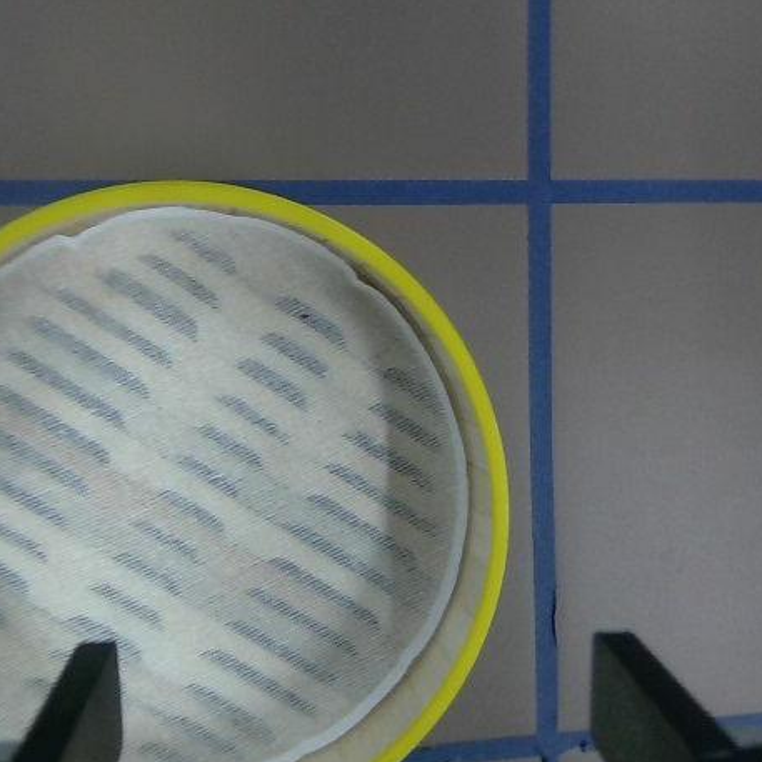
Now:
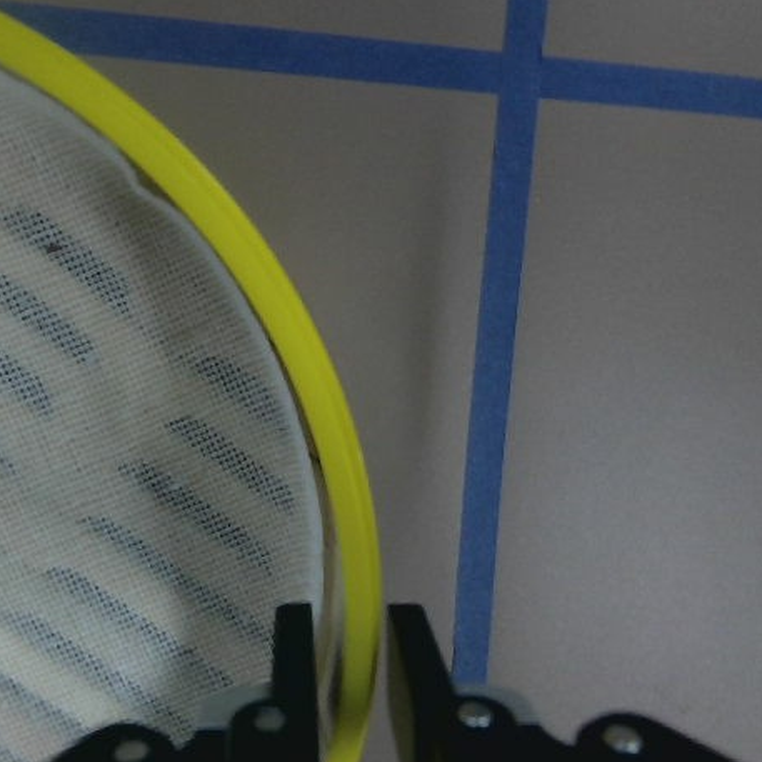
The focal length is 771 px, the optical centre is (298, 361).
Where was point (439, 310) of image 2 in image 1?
[505, 332]
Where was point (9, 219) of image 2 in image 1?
[281, 303]
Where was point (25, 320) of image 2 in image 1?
[291, 357]
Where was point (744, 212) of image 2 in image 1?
[678, 258]
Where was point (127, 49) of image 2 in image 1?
[317, 199]
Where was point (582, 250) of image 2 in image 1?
[586, 289]
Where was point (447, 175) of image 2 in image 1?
[503, 253]
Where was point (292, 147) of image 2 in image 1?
[413, 245]
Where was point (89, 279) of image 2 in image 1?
[324, 331]
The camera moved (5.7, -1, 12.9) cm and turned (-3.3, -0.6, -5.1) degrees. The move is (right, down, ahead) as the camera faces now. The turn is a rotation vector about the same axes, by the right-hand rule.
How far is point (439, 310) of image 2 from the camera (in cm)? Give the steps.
Match in image 1: (505, 332)
Lens distortion: small
With the camera's turn undone = (505, 332) rotated by (3.3, 0.6, 5.1) degrees = (518, 306)
Disparity in x = 518 - 439 = 79 px
Pixels from centre = 518 - 298 = 220 px
Depth = (focal length · move right - pixels from centre · move ahead) / disparity = (771 · 5.7 - 220 · 12.9) / 79 = (4394.7 - 2838) / 79 = 1556.7 / 79 = 19.7 cm
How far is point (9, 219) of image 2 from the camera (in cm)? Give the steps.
Match in image 1: (281, 303)
Lens distortion: small
With the camera's turn undone = (281, 303) rotated by (3.3, 0.6, 5.1) degrees = (296, 257)
Disparity in x = 296 - 9 = 287 px
Pixels from centre = 296 - 298 = -2 px
Depth = (focal length · move right - pixels from centre · move ahead) / disparity = (771 · 5.7 - (-2) · 12.9) / 287 = (4394.7 - (-25.8)) / 287 = 4420.5 / 287 = 15.4 cm
